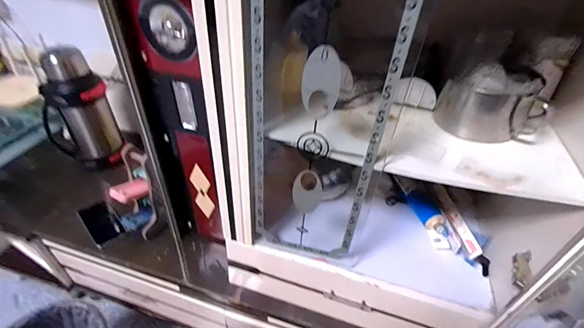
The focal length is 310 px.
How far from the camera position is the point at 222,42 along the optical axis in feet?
1.240

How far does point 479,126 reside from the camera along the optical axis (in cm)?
48.6

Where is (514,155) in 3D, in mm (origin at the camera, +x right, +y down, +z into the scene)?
(330, -13, 463)

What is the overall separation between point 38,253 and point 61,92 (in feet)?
1.489

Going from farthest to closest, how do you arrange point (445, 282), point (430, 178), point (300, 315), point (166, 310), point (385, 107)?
point (166, 310)
point (300, 315)
point (445, 282)
point (430, 178)
point (385, 107)

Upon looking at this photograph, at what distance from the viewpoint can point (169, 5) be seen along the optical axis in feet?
1.551

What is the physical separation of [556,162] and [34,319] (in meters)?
1.070

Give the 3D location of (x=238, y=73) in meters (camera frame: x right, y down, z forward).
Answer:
(-0.069, -0.116, 0.400)

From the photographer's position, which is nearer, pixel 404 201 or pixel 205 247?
pixel 404 201

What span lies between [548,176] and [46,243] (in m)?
1.063

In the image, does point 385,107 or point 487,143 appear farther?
point 487,143

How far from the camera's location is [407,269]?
66.3 centimetres

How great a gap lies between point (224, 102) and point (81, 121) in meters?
0.719

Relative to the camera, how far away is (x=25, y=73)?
1057mm

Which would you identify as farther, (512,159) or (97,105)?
(97,105)

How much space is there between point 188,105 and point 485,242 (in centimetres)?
64.9

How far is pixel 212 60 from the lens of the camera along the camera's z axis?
397 mm

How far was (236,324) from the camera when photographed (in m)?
0.820

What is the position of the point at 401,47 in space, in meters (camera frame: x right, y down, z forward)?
(0.120, -0.127, 0.341)

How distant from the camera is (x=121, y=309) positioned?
3.242 ft

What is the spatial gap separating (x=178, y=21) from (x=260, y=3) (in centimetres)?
19.7

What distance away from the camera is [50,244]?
0.797 meters

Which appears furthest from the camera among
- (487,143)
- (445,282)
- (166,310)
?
(166,310)
